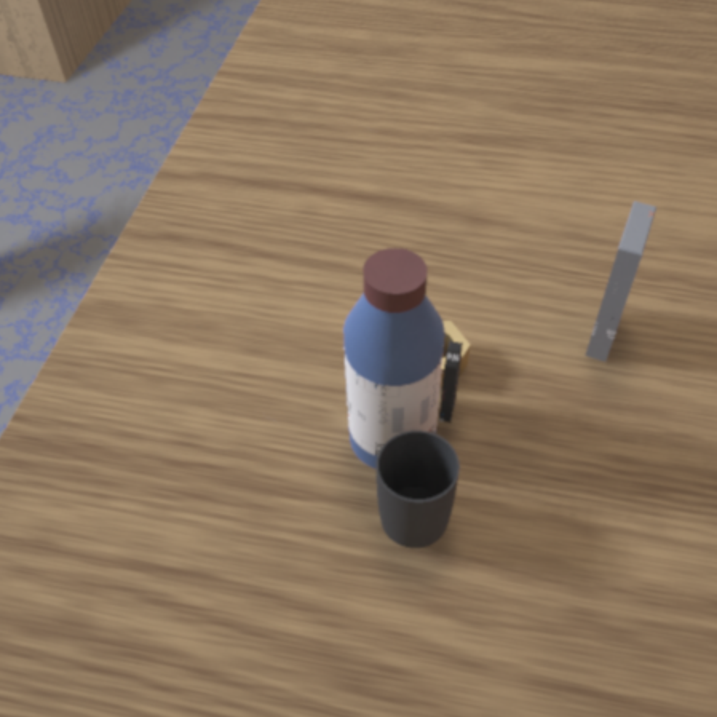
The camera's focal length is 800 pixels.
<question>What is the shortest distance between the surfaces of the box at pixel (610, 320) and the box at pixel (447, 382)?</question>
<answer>0.092m</answer>
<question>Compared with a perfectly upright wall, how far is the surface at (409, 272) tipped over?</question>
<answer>90 degrees</answer>
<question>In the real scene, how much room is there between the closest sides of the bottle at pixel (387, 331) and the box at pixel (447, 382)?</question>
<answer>0.004m</answer>
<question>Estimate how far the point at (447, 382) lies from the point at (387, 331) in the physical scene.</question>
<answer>0.085m</answer>
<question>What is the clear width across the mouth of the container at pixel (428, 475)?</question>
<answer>0.040m</answer>
